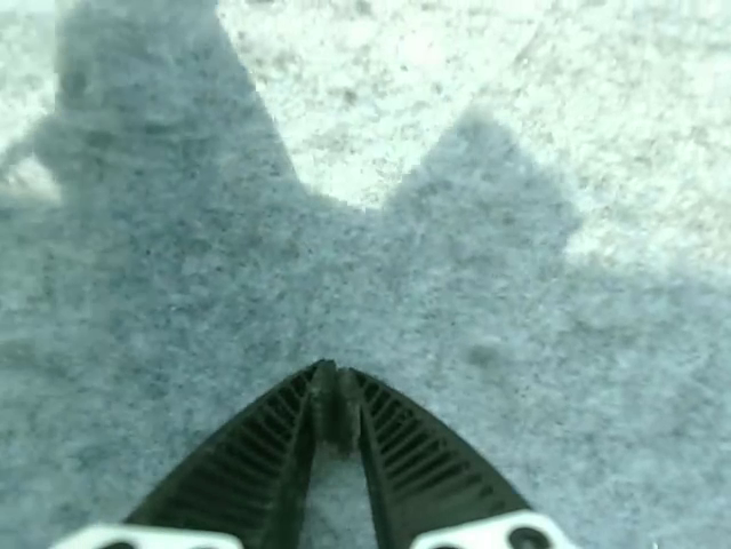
**I want to know how far the spot at (505,198) is from the camera.**
Looks like 4.9 inches.

**distance the spot at (346,423) and the spot at (69,168)**
The distance is about 3.4 inches.

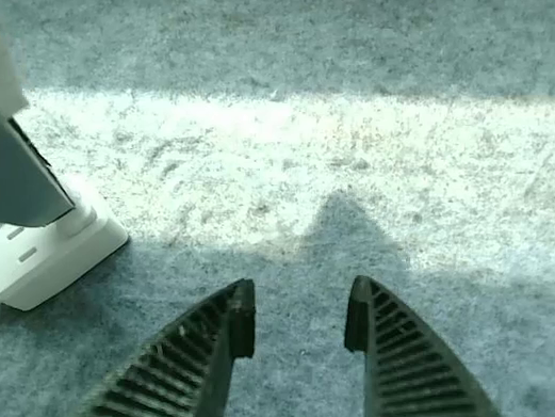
**I want to know how far the spot at (372,224) is from the camera.**
Looks like 7.1 inches.

**distance the spot at (482,284) and the spot at (372,224)**
The distance is about 1.7 inches.

